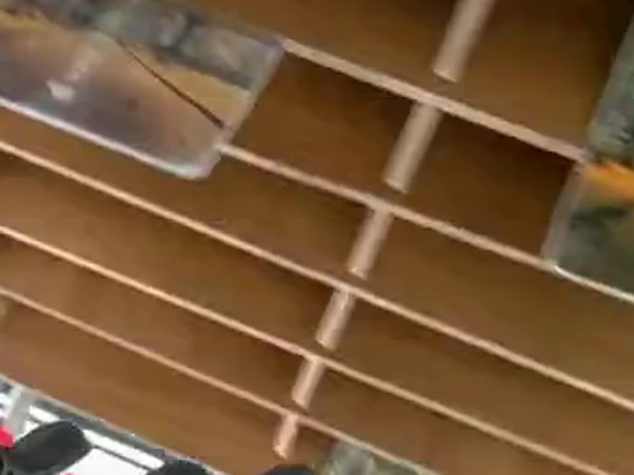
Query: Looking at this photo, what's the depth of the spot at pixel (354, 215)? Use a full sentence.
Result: The distance from the camera to the spot at pixel (354, 215) is 0.194m.
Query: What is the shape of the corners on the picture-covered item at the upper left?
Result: Rounded
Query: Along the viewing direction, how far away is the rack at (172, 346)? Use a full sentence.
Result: The range from the camera to the rack at (172, 346) is 0.221m.
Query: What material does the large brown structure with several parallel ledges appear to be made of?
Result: Wood
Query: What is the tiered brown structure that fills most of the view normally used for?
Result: Holding or displaying items
